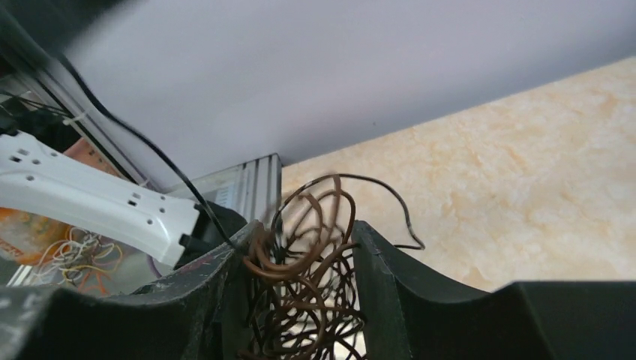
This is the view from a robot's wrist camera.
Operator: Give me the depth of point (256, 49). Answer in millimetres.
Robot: 544 mm.
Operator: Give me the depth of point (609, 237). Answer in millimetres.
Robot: 359 mm.
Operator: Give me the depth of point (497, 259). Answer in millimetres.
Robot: 381 mm.
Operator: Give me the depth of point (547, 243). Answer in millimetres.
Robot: 376 mm.
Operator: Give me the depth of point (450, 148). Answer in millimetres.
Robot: 537 mm.
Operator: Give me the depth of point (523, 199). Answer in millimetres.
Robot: 427 mm.
